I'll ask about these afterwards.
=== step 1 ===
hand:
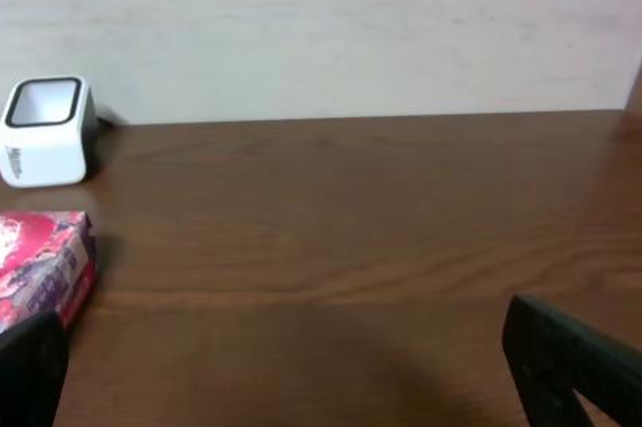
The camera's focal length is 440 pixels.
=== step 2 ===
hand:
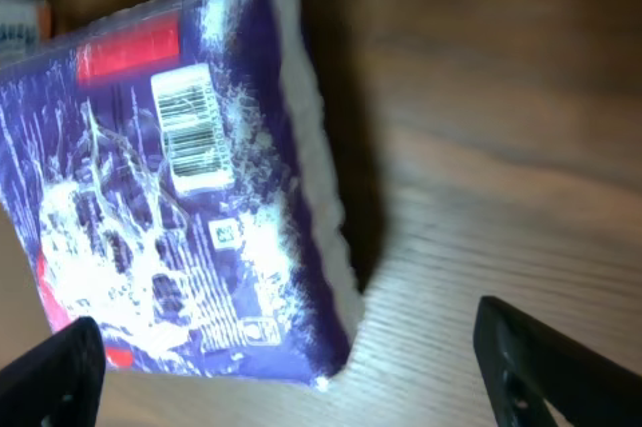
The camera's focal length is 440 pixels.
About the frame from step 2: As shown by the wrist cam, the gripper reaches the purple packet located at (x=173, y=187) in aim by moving up.
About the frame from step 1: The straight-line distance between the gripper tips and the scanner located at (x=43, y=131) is 17 inches.
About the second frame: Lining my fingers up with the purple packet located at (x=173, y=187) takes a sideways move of 1 inch to the left.
